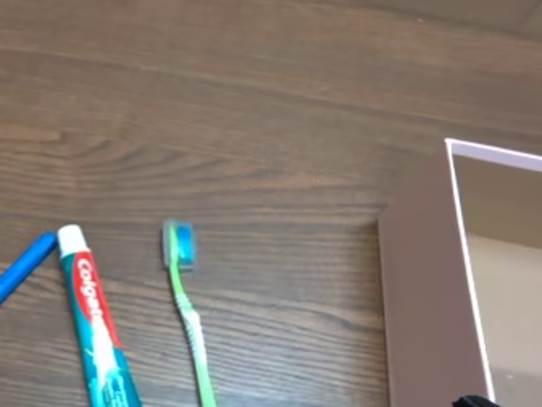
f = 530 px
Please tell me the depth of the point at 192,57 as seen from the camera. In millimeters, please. 496 mm
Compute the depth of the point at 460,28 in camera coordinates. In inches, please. 25.0 in
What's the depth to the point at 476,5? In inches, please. 24.5 in
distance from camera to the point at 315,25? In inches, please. 22.4 in
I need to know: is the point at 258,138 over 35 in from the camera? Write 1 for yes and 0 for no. 0
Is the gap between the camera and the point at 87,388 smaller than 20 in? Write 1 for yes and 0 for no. 1
